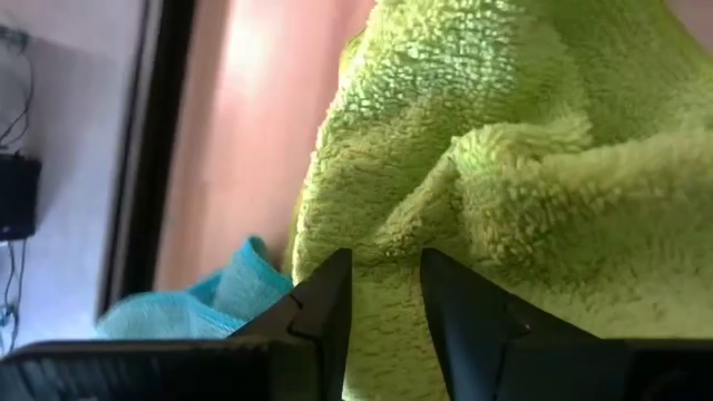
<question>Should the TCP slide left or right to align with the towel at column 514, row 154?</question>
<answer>right</answer>
